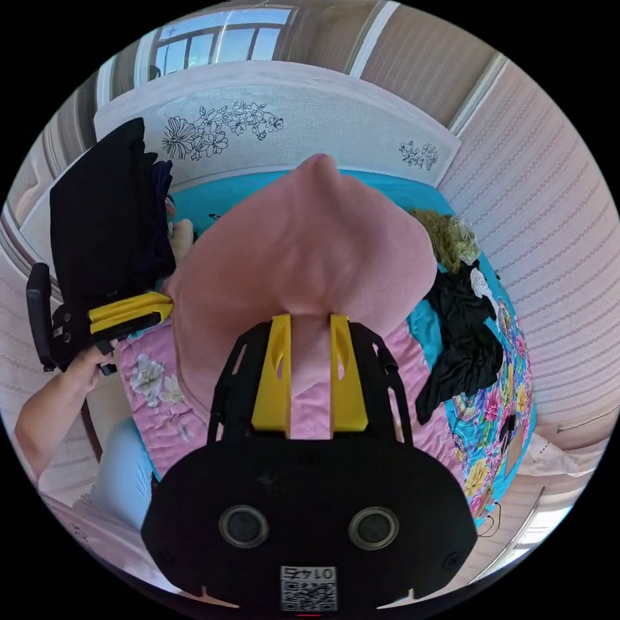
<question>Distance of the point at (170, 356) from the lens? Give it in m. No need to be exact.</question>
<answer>approx. 0.31 metres</answer>
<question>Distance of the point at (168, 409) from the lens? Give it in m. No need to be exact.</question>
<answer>approx. 0.27 metres</answer>
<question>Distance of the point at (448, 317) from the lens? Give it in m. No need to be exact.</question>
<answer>approx. 0.45 metres</answer>
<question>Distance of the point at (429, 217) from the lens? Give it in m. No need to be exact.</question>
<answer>approx. 0.63 metres</answer>
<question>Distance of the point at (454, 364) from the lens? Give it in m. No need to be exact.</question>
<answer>approx. 0.40 metres</answer>
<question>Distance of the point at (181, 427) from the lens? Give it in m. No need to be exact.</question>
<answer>approx. 0.26 metres</answer>
